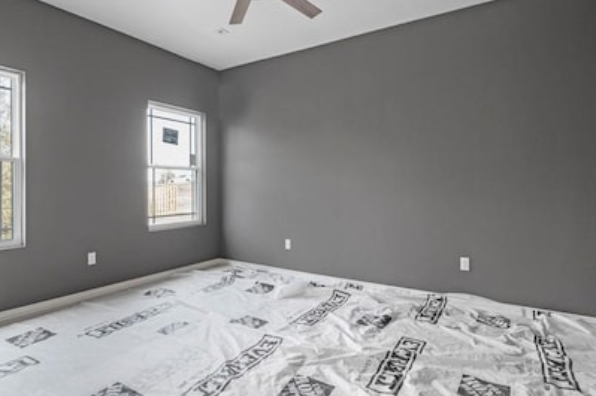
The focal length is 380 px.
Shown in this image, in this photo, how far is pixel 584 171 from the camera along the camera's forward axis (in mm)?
2974

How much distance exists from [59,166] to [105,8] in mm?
1469

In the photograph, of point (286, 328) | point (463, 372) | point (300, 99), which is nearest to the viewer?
point (463, 372)

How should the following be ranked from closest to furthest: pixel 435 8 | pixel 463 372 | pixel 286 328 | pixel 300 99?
pixel 463 372 < pixel 286 328 < pixel 435 8 < pixel 300 99

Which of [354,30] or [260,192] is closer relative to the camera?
[354,30]

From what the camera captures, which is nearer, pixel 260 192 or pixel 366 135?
pixel 366 135

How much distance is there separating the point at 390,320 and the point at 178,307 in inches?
69.5

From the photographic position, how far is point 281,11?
11.0 ft

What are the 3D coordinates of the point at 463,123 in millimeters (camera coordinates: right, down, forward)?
(1475, -676, 3446)

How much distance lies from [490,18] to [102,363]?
12.9ft

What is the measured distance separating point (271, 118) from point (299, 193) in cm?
98

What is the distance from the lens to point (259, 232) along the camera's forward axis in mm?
4707

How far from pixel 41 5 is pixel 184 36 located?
4.16 feet

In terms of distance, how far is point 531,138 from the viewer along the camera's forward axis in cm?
316

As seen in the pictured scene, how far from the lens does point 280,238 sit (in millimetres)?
4539

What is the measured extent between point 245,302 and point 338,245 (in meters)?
1.23

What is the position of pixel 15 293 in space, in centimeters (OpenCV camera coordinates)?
(-229, 77, 301)

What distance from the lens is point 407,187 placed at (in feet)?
12.2

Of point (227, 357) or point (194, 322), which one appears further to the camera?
point (194, 322)

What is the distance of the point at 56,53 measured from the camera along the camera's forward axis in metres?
3.25

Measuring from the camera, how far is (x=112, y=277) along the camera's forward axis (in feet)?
12.4

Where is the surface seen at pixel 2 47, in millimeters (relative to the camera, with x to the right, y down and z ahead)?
(-2350, -1201, 2890)

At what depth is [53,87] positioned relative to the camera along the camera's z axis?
3.23 meters
